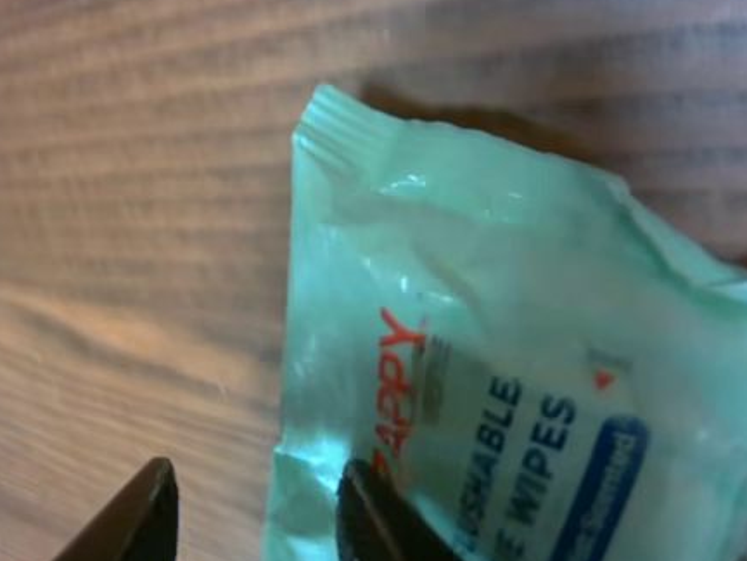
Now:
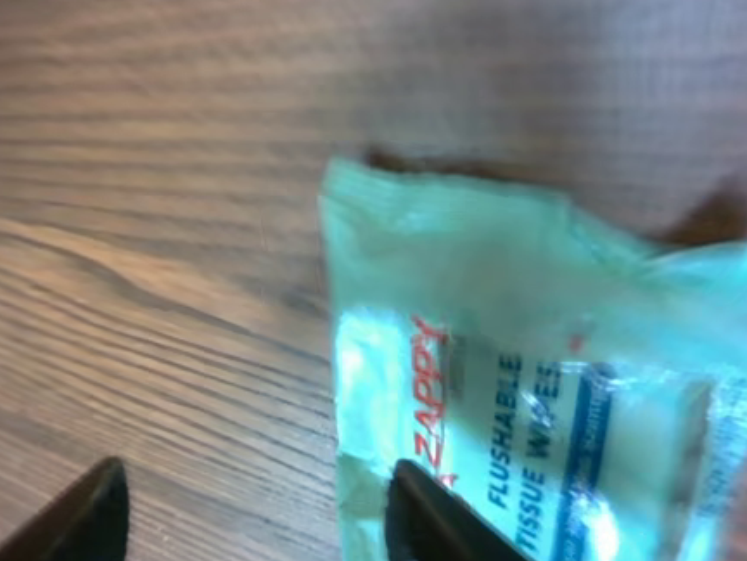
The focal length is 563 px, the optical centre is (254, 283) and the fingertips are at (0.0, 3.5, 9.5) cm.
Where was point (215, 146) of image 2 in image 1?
[160, 178]
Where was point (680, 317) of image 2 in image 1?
out of view
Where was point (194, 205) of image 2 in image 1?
[143, 246]
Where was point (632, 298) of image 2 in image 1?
[696, 325]
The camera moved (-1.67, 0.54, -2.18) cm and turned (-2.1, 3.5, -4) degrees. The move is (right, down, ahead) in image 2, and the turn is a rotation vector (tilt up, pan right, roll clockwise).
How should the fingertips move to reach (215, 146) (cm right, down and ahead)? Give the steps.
Same point in image 1: (160, 178)
Lens distortion: small
Corrected for the turn = (160, 178) rotated by (2.1, -3.5, 4) degrees = (132, 147)
Shift in x = 132 - 215 = -83 px
Pixels from centre = 132 - 254 = -122 px
Depth = (focal length * move right - pixels from centre * move ahead) / shift = (563 * (-1.67) - (-122) * (-2.18)) / (-83) = (-940.21 - 265.96) / (-83) = -1206.17 / (-83) = 14.5 cm
Right of the camera = (x - centre x) * depth / focal length = (215 - 254) * 14.5 / 563 = -1.0 cm
Down from the camera = (y - centre y) * depth / focal length = (146 - 283) * 14.5 / 563 = -3.5 cm
From the fingertips = (right, down, depth) - fingertips = (-1.0, -3.5, 14.5) - (0.0, 3.5, 9.5) = (-1.0, -7.0, 5.0) cm
Between the fingers? no
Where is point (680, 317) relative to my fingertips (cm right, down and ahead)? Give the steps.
Same point in image 1: out of view, so can't triangulate
Depth by eye ~ 10.5 cm
Right of the camera ~ 8.1 cm
Down from the camera ~ 0.7 cm
From the fingertips = (right, down, depth) - fingertips = (8.1, 0.7, 10.5) - (0.0, 3.5, 9.5) = (8.1, -2.8, 1.0) cm
Between the fingers? no
